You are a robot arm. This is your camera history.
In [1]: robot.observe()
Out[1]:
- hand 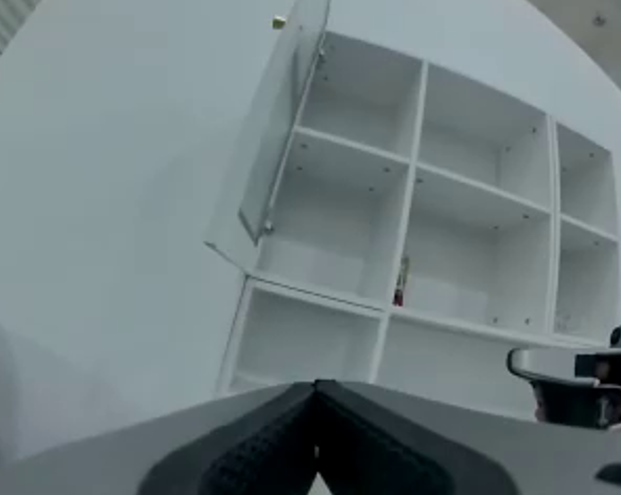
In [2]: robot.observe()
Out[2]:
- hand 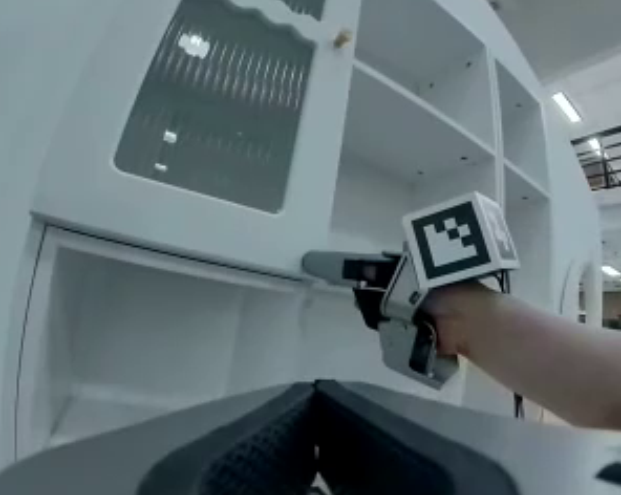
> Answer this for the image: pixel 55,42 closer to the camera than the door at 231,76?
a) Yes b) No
b
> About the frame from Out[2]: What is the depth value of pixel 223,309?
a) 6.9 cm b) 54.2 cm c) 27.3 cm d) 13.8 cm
b
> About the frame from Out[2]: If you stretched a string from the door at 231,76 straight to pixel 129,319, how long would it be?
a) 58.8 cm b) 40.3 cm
b
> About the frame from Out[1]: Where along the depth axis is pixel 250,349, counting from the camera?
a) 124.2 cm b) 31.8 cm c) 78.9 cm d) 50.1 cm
c
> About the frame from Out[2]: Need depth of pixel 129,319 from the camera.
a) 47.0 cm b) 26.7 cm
a
